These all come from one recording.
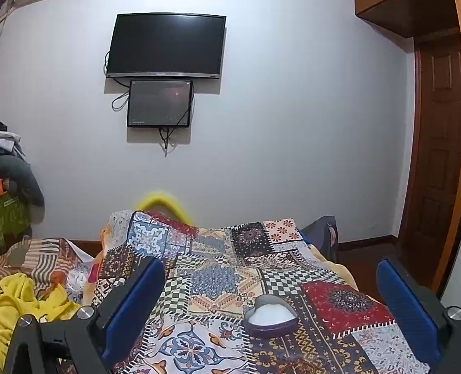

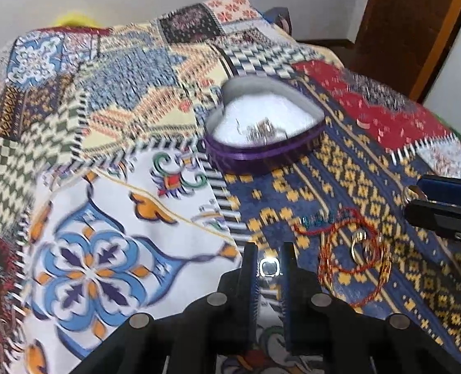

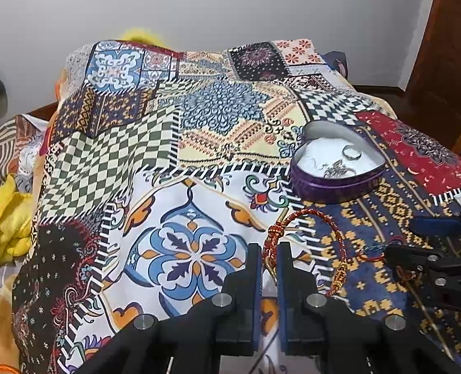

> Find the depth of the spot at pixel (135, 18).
approx. 1026 millimeters
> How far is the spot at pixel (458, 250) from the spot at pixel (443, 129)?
approx. 1874 millimeters
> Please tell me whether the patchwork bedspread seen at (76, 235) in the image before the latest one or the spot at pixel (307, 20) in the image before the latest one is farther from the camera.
the spot at pixel (307, 20) in the image before the latest one
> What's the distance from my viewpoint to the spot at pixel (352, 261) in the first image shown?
approx. 1807 millimeters
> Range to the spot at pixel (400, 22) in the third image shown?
approx. 1292 millimeters
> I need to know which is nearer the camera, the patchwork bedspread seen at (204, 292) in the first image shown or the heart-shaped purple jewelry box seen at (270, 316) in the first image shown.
the heart-shaped purple jewelry box
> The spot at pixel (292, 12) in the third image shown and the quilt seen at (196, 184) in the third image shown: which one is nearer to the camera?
the quilt seen at (196, 184) in the third image shown
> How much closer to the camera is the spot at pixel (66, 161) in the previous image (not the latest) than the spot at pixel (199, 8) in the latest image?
892 millimeters
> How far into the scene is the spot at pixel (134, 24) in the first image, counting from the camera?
approx. 1266 millimeters
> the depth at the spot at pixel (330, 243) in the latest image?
approx. 199 millimeters
